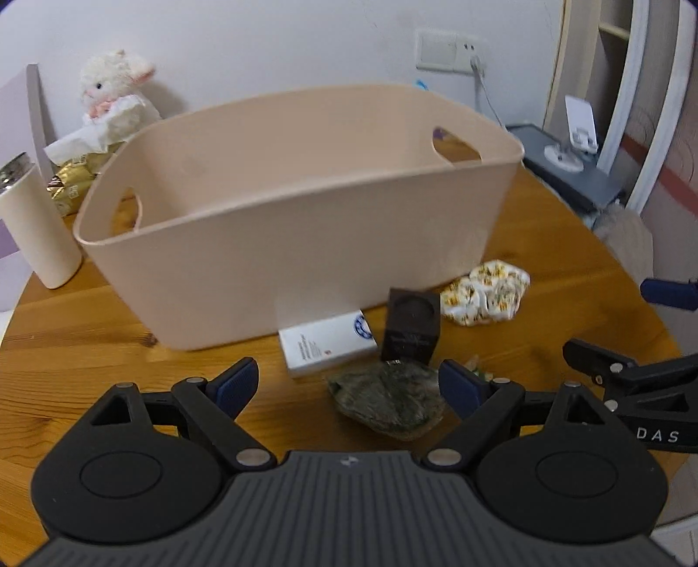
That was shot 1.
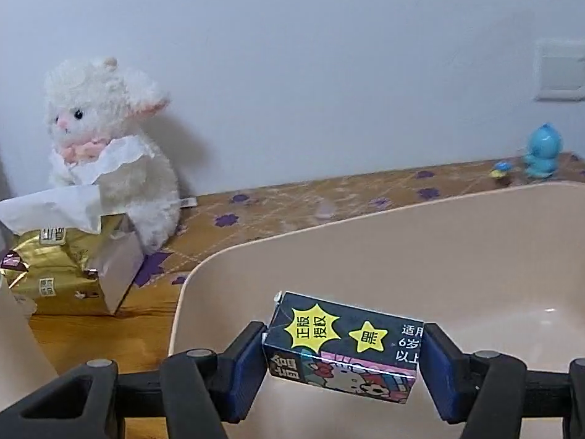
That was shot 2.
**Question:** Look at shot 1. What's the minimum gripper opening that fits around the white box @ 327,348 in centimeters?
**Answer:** Edge to edge, the white box @ 327,348 spans 3.2 centimeters.

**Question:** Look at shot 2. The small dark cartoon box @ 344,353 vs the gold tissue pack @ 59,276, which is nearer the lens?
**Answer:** Of the small dark cartoon box @ 344,353 and the gold tissue pack @ 59,276, nearest the camera position is the small dark cartoon box.

